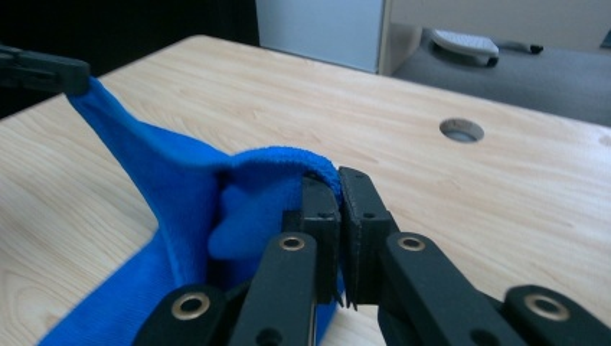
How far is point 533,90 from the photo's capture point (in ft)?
4.951

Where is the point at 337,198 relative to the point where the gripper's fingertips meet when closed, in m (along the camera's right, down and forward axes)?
(0.001, 0.001, -0.016)

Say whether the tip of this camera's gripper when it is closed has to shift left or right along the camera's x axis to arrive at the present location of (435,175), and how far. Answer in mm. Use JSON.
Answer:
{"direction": "right", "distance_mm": 125}

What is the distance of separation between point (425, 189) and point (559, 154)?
6.38 inches

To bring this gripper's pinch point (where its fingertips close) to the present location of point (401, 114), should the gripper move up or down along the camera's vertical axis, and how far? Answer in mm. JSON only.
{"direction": "up", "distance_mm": 81}

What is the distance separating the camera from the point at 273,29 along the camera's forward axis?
69.84 inches

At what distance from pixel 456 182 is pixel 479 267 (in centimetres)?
9.5

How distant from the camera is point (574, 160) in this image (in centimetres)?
32.6

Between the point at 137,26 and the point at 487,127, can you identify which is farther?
the point at 137,26

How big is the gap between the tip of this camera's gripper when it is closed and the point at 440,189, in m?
0.229

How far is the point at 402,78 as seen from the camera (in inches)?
65.67

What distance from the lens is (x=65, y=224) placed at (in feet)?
0.974

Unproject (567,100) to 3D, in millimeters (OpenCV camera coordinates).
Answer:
(1211, -335, 1435)

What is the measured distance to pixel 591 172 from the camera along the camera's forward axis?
0.313m

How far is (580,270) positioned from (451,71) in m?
1.681

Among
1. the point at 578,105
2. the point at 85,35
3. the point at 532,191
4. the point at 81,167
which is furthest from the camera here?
the point at 578,105

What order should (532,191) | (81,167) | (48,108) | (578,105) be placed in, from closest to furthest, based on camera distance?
1. (532,191)
2. (81,167)
3. (48,108)
4. (578,105)

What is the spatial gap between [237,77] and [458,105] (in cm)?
33.3

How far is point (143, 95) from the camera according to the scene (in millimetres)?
474

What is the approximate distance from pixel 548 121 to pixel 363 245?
419 mm

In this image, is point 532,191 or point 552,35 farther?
point 552,35

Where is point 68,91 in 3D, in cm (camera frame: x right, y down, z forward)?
(-17.9, -6.1, 23.6)

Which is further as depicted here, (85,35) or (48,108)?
(85,35)

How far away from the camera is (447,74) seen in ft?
5.486

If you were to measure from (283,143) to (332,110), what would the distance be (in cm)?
9.1

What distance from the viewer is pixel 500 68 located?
66.21 inches

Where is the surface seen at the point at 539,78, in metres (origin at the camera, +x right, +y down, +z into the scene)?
(1.200, -0.481, 1.587)
